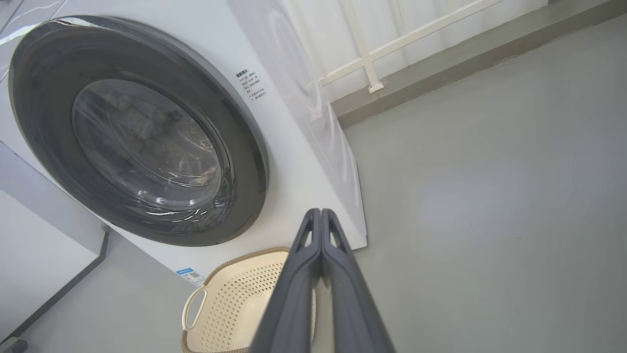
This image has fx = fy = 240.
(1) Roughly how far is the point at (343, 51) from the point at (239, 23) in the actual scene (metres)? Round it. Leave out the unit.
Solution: 0.85
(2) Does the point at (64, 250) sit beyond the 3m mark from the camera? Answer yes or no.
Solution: No
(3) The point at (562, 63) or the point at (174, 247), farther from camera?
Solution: point at (562, 63)
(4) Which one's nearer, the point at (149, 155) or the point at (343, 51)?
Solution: point at (149, 155)
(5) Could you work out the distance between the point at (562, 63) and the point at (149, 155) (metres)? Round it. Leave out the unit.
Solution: 1.25
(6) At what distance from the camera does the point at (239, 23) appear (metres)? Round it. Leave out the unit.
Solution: 0.32
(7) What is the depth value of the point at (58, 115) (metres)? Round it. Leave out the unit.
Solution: 0.41
